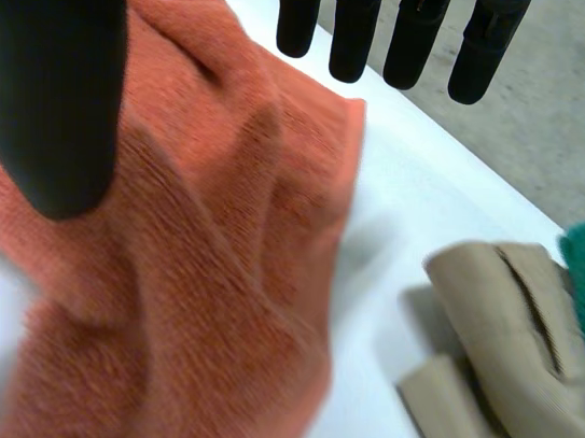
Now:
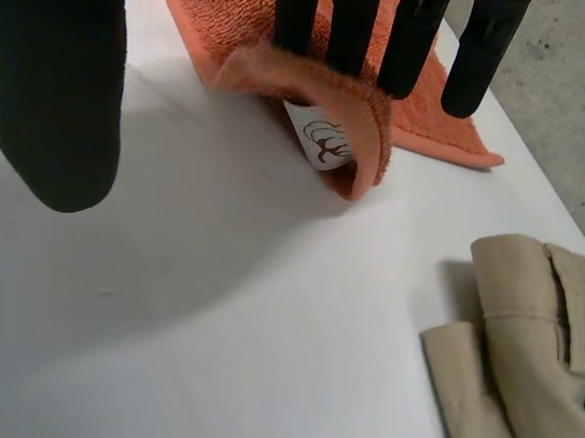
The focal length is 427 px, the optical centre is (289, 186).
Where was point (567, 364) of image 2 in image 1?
[558, 373]
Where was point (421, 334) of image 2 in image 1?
[397, 384]
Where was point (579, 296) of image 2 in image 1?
[546, 291]
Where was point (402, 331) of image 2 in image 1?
[374, 389]
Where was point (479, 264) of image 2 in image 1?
[438, 284]
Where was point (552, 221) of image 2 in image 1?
[513, 213]
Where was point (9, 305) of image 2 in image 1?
out of view
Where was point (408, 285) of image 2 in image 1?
[370, 332]
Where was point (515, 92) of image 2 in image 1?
[439, 100]
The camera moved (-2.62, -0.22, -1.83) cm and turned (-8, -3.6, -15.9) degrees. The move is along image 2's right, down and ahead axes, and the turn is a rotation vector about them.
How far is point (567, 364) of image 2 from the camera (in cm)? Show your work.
Match in image 1: (558, 373)
Lens distortion: small
Corrected for the turn = (558, 373) rotated by (8, 3.6, 15.9) degrees = (526, 379)
Parallax in x = 526 - 567 = -41 px
Pixels from centre = 526 - 289 = 237 px
Depth = (focal length * move right - pixels from centre * move ahead) / parallax = (427 * (-2.62) - 237 * (-1.83)) / (-41) = (-1118.74 - (-433.71)) / (-41) = -685.03 / (-41) = 16.7 cm
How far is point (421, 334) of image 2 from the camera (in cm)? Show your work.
Match in image 1: (397, 384)
Lens distortion: small
Corrected for the turn = (397, 384) rotated by (8, 3.6, 15.9) degrees = (370, 342)
Parallax in x = 370 - 421 = -51 px
Pixels from centre = 370 - 289 = 81 px
Depth = (focal length * move right - pixels from centre * move ahead) / parallax = (427 * (-2.62) - 81 * (-1.83)) / (-51) = (-1118.74 - (-148.23)) / (-51) = -970.51 / (-51) = 19.0 cm
